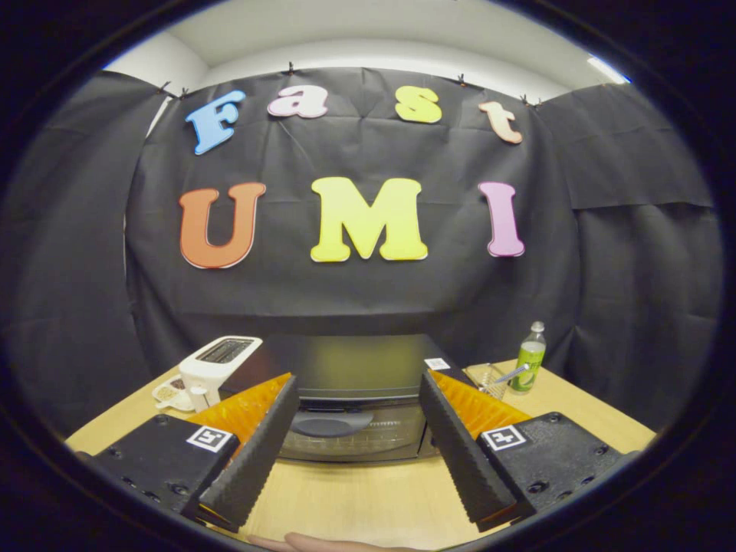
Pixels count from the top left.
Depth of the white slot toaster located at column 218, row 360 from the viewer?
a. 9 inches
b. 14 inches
b
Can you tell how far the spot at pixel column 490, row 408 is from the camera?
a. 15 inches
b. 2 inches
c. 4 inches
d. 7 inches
c
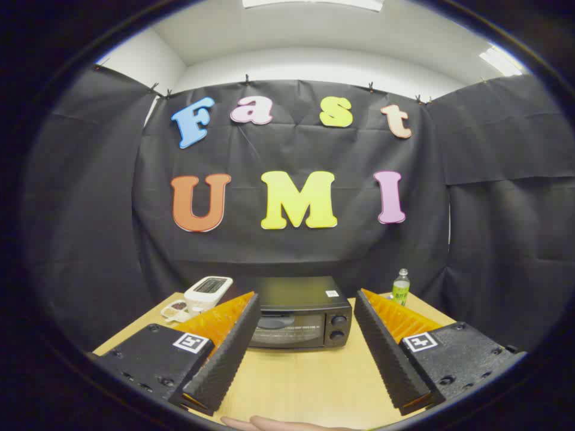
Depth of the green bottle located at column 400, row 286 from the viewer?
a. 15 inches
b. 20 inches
b
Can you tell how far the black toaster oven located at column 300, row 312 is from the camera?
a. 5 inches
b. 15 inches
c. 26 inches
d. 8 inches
b
